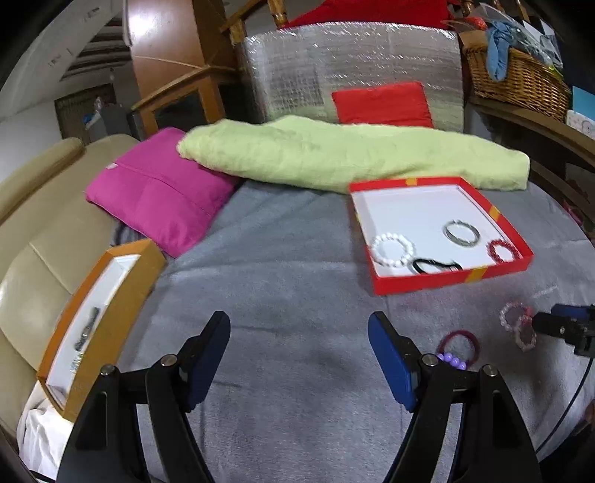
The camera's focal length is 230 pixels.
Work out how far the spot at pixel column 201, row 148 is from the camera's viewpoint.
17.0 in

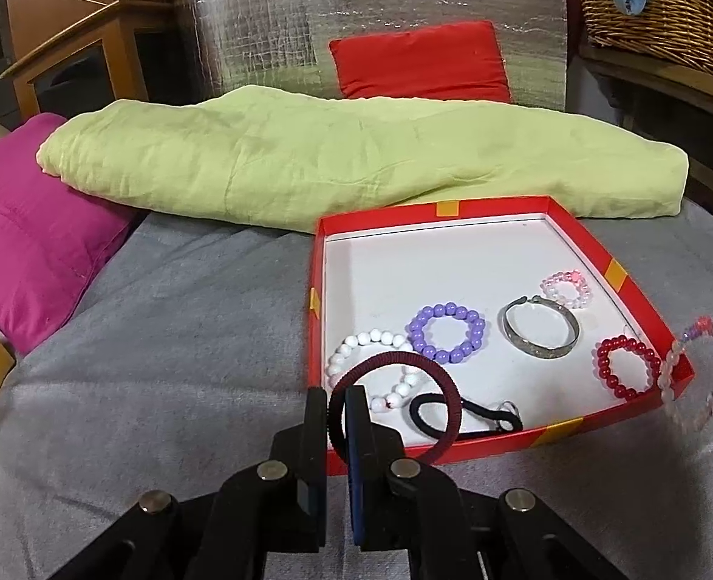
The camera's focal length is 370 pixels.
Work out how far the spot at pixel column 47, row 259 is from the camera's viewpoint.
13.0 in

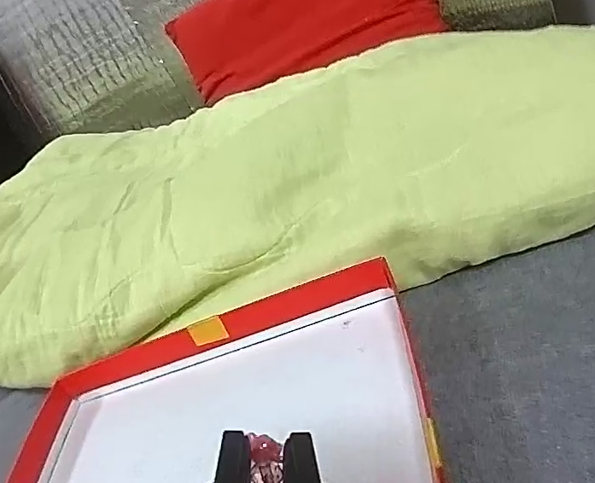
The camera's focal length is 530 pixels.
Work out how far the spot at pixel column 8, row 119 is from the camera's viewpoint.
36.9 in

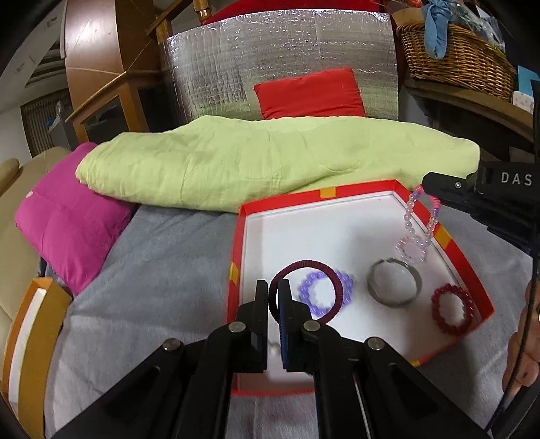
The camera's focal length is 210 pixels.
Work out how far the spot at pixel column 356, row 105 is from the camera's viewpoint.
26.3 in

